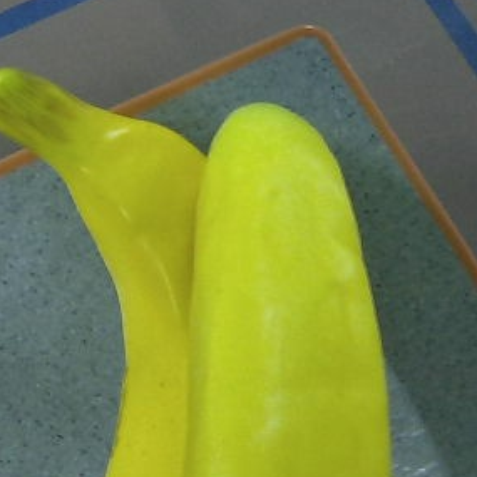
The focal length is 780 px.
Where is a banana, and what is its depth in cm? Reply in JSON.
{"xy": [287, 449], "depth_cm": 13.8}
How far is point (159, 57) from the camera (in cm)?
30.2
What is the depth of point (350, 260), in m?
0.160
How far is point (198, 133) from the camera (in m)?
0.233
